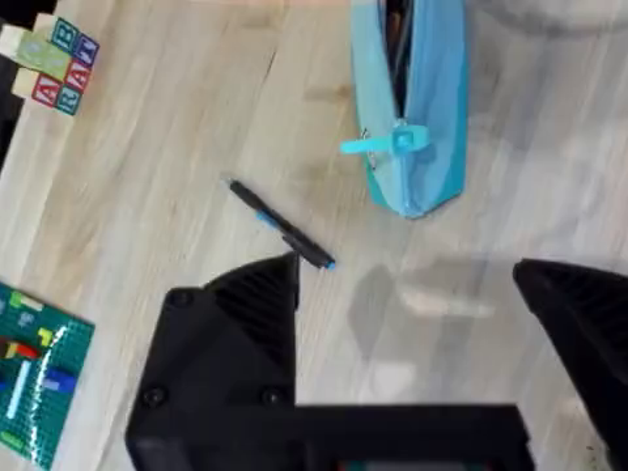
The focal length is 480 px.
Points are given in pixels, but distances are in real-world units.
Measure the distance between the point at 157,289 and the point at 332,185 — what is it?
21.1cm

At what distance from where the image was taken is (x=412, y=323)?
0.400 m

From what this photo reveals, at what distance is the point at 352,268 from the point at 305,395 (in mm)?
120

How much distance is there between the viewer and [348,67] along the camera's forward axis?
1.489 feet

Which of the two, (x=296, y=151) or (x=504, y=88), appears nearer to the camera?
(x=504, y=88)

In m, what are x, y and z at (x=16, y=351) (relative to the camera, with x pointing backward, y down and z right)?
(-0.522, 0.129, -0.333)

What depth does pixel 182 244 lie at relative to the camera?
48.4cm

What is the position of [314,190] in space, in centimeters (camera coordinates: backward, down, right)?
(-44.7, -4.2, 0.0)

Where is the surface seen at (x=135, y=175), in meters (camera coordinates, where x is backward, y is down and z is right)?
(-0.516, -0.065, -0.195)

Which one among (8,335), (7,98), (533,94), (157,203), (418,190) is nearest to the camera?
(418,190)

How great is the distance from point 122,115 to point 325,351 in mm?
348

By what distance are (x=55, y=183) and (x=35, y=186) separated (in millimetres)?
31

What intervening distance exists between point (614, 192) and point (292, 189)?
26.2cm

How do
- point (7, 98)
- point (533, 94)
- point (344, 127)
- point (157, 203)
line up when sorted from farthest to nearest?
1. point (7, 98)
2. point (157, 203)
3. point (344, 127)
4. point (533, 94)

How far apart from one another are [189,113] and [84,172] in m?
0.147

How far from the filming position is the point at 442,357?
389 mm

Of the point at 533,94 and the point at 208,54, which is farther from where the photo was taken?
the point at 208,54

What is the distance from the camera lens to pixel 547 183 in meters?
0.384

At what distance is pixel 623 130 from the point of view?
0.373m

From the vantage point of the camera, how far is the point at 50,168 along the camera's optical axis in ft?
1.835

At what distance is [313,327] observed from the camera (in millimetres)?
427

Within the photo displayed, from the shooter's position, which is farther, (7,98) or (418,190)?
(7,98)

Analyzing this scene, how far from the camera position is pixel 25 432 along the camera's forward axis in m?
0.515
